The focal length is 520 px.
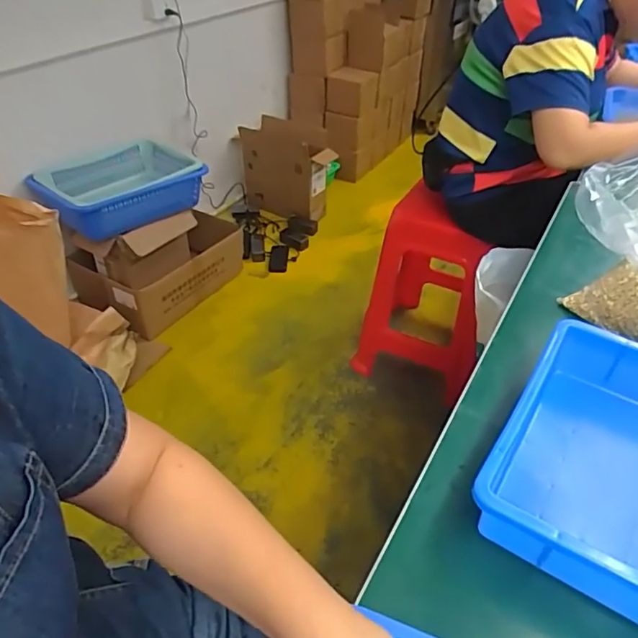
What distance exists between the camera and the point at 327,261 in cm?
218.7

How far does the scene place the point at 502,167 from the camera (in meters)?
1.132

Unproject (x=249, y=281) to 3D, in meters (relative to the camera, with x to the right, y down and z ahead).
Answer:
(-0.278, -0.151, 2.078)

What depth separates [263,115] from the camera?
241.2 cm

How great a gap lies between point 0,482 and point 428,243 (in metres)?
1.215

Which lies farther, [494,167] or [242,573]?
[494,167]

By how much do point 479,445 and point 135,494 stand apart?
0.991 ft

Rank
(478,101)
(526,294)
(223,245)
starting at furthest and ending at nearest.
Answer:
(223,245) → (478,101) → (526,294)

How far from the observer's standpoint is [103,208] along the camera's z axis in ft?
4.887

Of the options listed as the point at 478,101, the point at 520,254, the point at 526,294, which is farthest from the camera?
the point at 478,101

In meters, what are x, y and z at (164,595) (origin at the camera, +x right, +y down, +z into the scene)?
(-0.141, 0.253, 0.476)

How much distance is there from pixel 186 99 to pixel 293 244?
73.0cm

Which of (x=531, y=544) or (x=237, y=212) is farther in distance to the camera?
(x=237, y=212)

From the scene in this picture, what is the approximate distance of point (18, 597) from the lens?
0.772 ft

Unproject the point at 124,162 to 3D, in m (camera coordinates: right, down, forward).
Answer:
(-0.700, -0.562, 1.866)

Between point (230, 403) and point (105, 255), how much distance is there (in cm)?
61.0

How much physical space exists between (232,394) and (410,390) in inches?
22.06

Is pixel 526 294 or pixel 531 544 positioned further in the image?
pixel 526 294

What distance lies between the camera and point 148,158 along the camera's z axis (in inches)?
72.19

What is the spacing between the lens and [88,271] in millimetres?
1758

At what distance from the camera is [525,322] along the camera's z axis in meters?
0.613

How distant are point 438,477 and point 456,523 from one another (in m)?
0.040

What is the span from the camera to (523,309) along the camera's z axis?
0.625m
